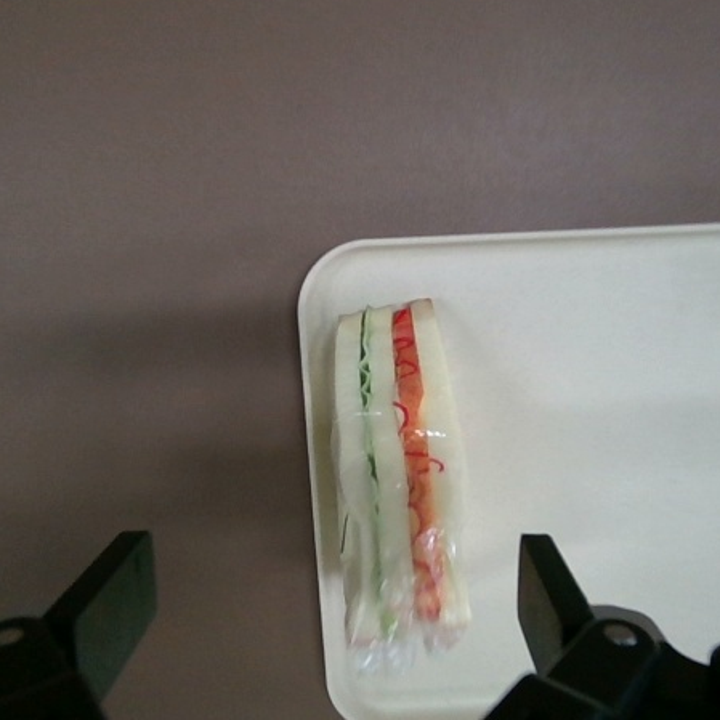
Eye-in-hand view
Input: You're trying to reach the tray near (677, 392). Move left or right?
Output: right
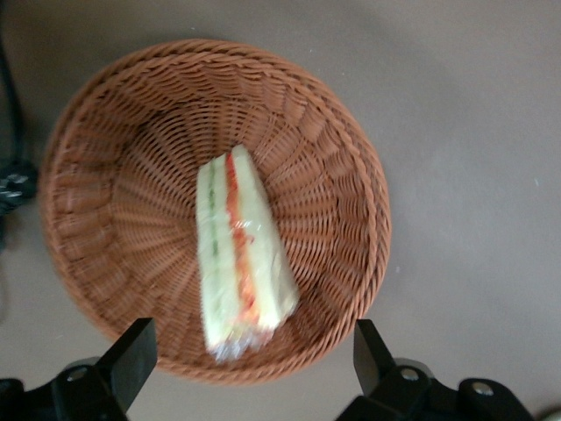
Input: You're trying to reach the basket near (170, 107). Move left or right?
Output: left
